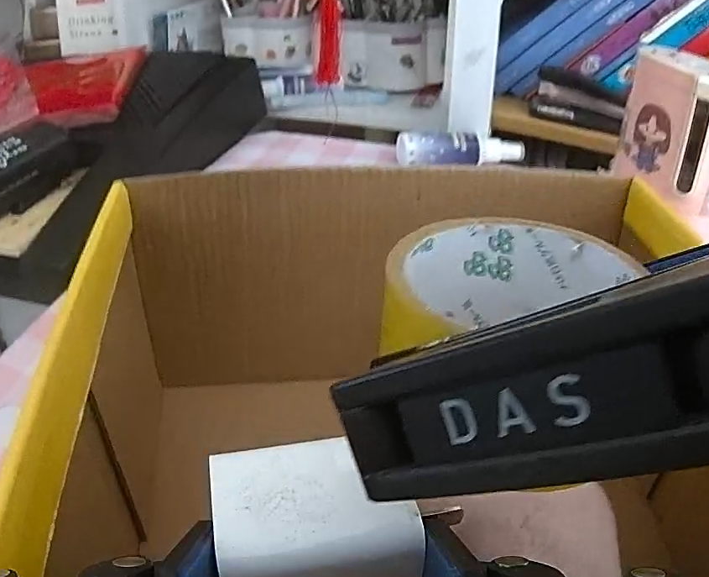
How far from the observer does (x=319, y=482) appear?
0.453 feet

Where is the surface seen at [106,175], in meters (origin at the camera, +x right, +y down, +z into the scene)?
(-0.197, -0.096, 0.471)

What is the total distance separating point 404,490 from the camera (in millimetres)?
90

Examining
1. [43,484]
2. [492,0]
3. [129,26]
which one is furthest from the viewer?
[129,26]

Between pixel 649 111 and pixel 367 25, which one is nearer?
pixel 649 111

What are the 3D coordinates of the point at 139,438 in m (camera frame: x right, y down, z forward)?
(-0.089, 0.060, 0.242)

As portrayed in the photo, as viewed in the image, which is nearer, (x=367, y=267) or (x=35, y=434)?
(x=35, y=434)

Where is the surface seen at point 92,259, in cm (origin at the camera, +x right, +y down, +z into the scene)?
(-8.7, -1.2, 19.7)

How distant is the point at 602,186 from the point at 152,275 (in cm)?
20.8

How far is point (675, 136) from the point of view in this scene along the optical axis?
34.0 cm

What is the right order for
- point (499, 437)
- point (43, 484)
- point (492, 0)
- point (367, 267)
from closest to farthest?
point (499, 437), point (43, 484), point (367, 267), point (492, 0)

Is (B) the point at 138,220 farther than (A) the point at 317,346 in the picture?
No

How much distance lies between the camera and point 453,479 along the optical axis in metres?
0.083

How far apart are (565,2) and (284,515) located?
0.596 m

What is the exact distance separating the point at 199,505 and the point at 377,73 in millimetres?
595

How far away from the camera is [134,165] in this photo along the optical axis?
0.482 m

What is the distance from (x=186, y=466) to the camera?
26.8cm

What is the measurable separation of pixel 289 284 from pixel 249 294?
19 millimetres

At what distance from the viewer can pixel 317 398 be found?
0.304m

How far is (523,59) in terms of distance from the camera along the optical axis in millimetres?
597

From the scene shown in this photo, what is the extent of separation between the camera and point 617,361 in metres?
0.064

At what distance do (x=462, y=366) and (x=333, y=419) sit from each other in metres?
0.224

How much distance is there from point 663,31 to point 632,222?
1.299ft
